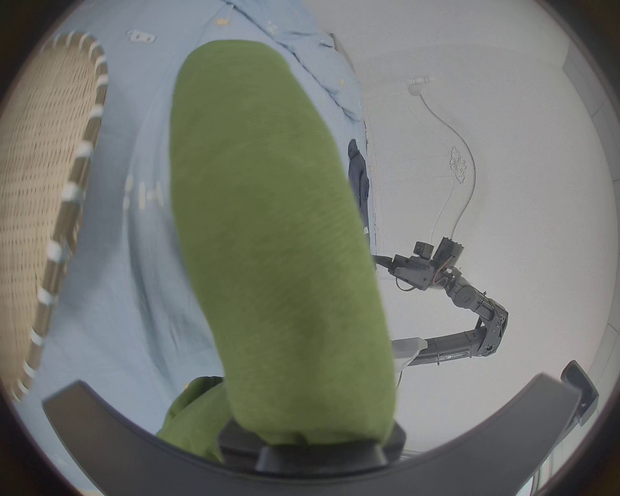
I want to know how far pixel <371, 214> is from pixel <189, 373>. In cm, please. 102
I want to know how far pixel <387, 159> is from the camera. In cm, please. 94
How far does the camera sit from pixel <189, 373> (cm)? 15
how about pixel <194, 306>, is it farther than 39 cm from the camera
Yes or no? no
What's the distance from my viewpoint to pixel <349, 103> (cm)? 60
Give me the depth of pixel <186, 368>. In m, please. 0.15
